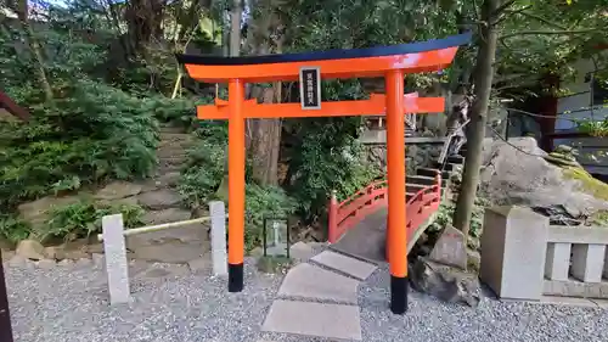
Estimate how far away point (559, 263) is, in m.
3.070
